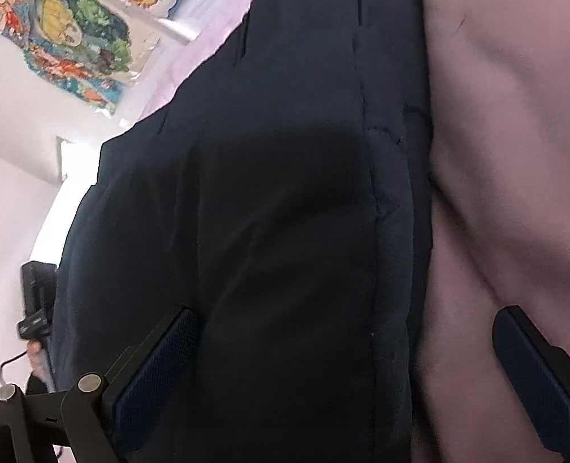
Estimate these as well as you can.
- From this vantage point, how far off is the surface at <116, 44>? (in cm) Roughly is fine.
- Roughly 63 centimetres.
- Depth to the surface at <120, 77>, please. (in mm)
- Roughly 747 millimetres.
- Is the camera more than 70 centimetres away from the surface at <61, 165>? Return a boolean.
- True
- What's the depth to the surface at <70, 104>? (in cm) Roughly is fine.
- Roughly 95 centimetres.
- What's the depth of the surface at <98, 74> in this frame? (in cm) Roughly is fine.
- Roughly 75 centimetres.
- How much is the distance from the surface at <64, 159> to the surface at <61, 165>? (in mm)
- Roughly 116 millimetres.
